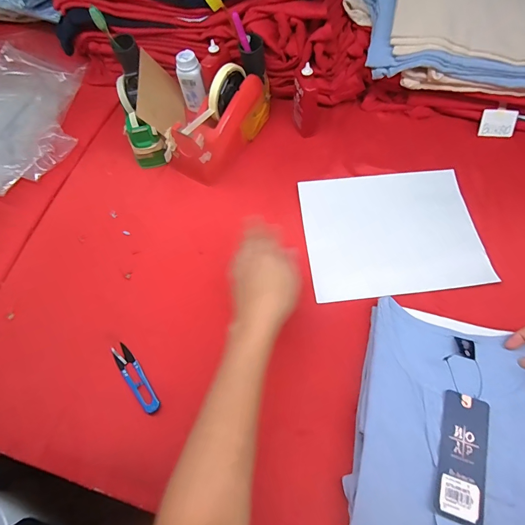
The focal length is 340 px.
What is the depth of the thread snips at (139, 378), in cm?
44.5
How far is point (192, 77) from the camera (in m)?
0.58
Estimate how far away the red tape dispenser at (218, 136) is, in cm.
56.4
